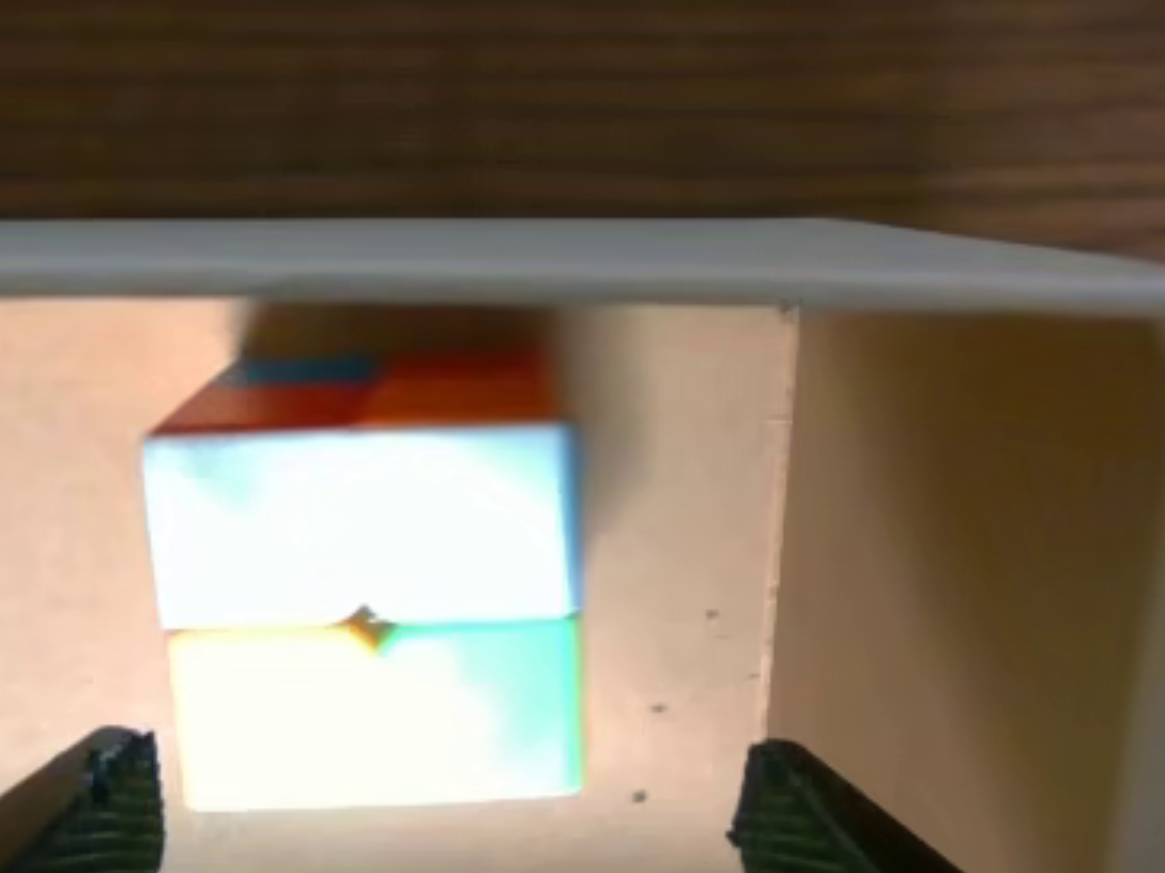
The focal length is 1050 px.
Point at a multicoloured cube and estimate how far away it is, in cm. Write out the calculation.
Position in the image: (357, 476)
Opposite edges: (158, 588), (575, 574)
Size in the image = √((575 - 158)² + (588 - 574)²) = 417 px
Physical size ≈ 4.9 cm
Depth = focal length · physical size / size in the image = 1050 · 4.9 / 417 = 12.3 cm
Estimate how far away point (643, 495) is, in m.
0.175
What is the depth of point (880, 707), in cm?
13.4
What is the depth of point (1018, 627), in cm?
10.0
